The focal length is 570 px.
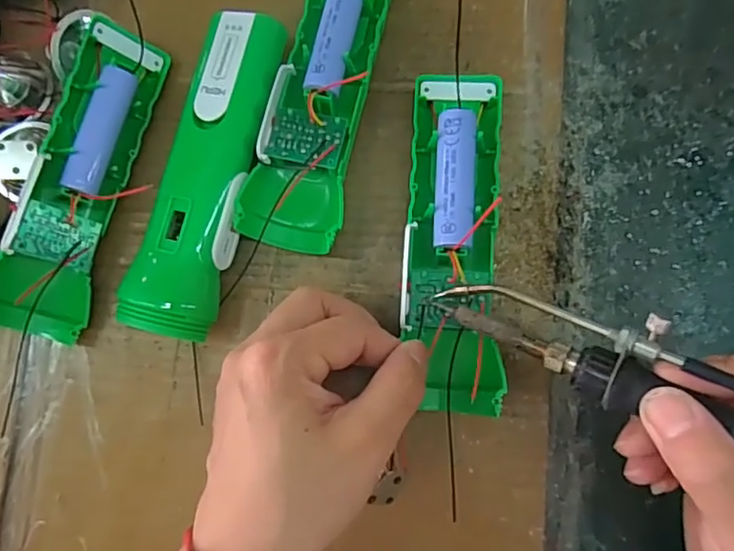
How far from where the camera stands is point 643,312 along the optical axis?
280 millimetres

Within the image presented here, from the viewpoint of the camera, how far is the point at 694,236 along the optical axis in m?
0.282

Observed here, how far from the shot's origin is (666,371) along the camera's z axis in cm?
20.9

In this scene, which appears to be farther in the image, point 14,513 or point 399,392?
point 14,513

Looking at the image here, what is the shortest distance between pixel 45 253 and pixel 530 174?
0.238 metres

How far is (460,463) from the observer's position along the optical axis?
0.902 feet

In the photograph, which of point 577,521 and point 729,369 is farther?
point 577,521

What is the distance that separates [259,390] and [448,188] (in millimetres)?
123

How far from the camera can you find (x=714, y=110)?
284mm

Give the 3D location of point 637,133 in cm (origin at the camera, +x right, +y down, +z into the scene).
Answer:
(13.4, -7.1, 28.8)

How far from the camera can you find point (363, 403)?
21.2 cm

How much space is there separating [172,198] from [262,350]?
10.3 cm

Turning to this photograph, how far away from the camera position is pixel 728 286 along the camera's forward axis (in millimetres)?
279

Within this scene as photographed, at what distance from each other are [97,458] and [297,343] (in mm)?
152

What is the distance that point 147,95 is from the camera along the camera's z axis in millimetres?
299

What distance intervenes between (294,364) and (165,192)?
120 mm

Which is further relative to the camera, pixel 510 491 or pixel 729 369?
pixel 510 491

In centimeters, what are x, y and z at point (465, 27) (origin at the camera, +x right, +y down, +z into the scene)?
(5.0, -12.7, 29.2)

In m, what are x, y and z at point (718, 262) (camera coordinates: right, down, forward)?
(0.170, -0.006, 0.280)

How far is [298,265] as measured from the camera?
291mm
